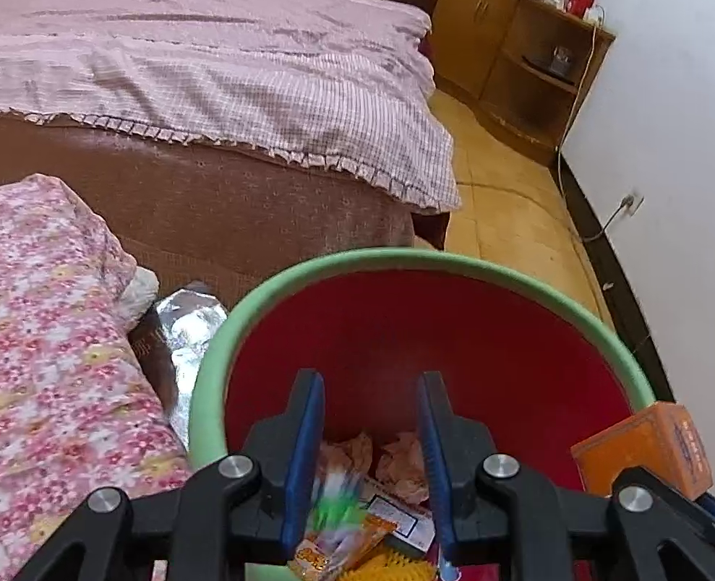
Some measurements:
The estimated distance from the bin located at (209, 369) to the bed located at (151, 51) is 70.9 centimetres.
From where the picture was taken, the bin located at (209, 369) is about 17.9 centimetres away.
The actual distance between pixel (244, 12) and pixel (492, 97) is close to 169.0 centimetres.
